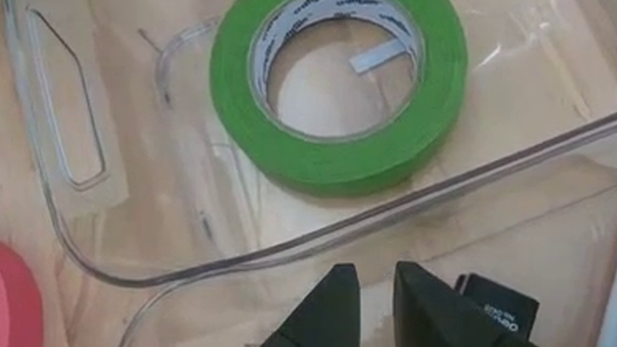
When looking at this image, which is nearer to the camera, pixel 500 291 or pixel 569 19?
pixel 500 291

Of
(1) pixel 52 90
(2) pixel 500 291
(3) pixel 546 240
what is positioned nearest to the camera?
(2) pixel 500 291

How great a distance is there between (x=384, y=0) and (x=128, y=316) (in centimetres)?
19.9

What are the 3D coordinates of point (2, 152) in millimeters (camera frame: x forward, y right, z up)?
(304, -171, 11)

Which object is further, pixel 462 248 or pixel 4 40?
pixel 4 40

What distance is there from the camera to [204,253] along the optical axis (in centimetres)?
26.7

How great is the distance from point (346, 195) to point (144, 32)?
15.3 centimetres

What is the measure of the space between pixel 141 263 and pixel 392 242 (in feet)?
0.41

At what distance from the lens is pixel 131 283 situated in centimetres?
26.9

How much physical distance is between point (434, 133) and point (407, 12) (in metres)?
0.06

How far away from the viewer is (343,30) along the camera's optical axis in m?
0.29

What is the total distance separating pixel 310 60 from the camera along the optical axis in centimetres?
28.8

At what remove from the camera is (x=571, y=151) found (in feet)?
0.82

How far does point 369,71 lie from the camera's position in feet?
0.92

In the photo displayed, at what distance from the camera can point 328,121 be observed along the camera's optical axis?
0.905ft

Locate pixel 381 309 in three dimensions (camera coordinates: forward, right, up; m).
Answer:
(0.245, 0.034, -0.063)

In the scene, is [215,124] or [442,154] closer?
[442,154]

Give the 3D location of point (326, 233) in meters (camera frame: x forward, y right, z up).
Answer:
(0.259, 0.009, -0.029)

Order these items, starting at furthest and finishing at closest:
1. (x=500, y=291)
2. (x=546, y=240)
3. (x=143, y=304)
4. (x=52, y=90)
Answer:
(x=52, y=90), (x=143, y=304), (x=546, y=240), (x=500, y=291)

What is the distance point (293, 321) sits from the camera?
0.253 feet

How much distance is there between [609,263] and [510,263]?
1.69 inches

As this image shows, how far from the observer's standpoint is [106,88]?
30.5 cm

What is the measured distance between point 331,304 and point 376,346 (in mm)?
170
